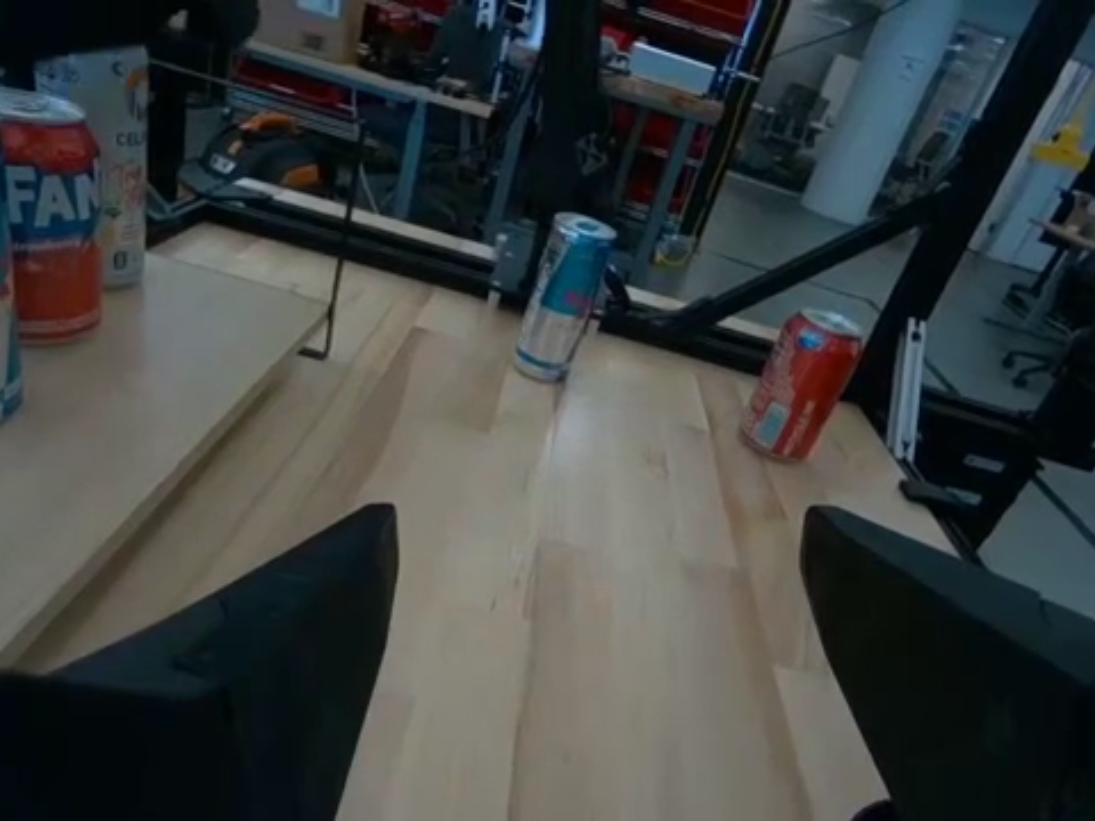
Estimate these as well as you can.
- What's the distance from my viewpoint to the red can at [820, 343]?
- 58 cm.
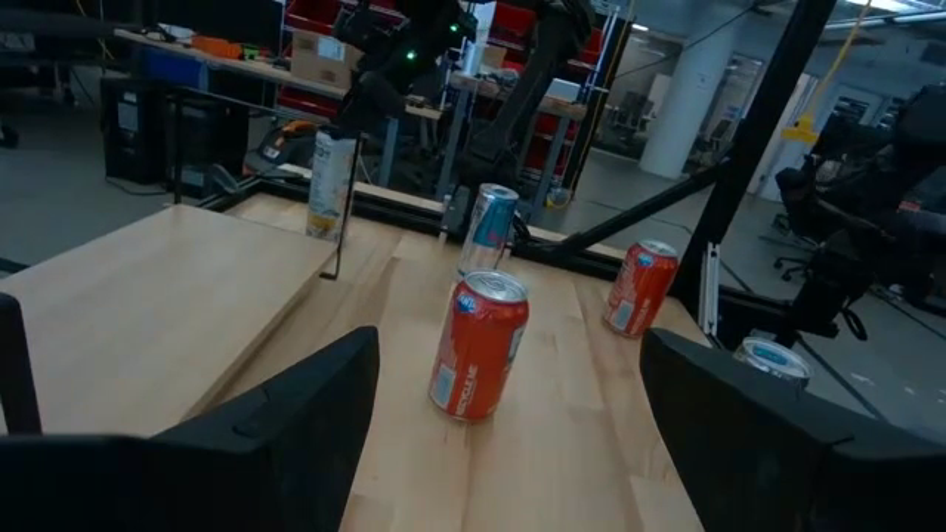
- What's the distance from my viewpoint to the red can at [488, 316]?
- 37 cm.
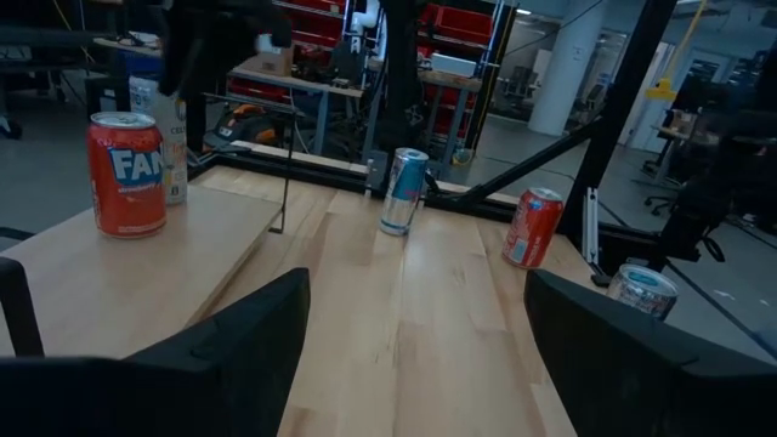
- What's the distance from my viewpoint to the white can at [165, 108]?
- 44 cm.
